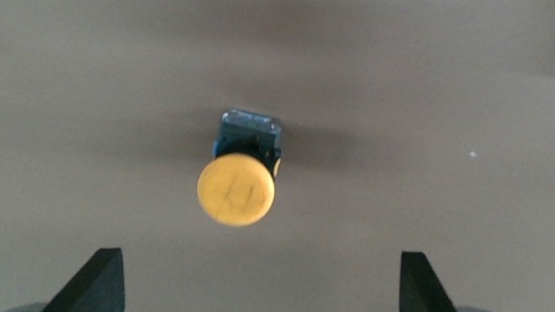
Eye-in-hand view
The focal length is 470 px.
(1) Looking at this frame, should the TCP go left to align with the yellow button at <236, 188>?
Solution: yes
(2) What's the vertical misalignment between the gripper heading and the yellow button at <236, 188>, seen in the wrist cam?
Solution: up: 0.4 cm
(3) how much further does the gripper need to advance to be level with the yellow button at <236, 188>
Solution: 7.1 cm
